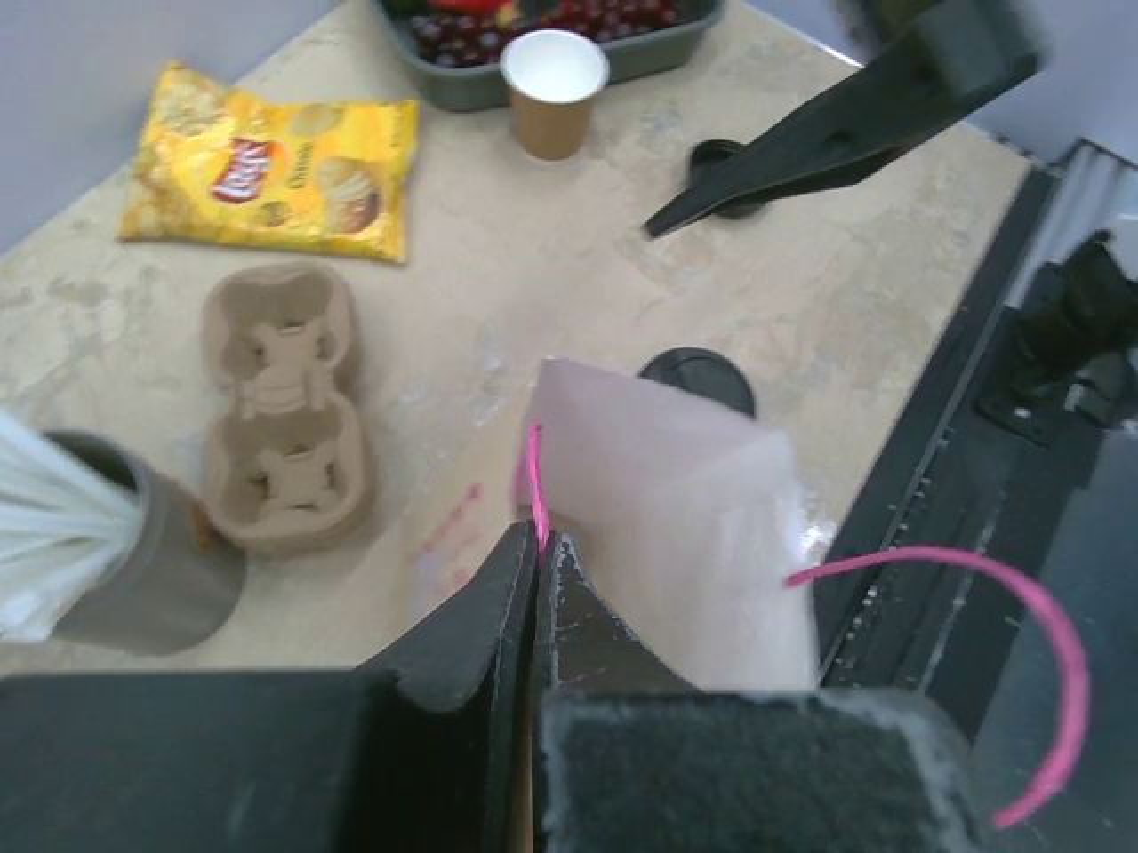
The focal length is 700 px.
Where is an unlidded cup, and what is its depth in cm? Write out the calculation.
Location: (555, 70)
Edge pixels: (511, 103), (605, 82)
Size in pixels = √((605 − 511)² + (103 − 82)²) = 96 px
Actual size ≈ 8.3 cm
Distance from the camera = focal length × actual size / size in pixels = 700 × 8.3 / 96 = 60.5 cm
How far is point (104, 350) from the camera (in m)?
0.553
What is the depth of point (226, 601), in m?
0.471
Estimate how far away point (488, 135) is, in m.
0.678
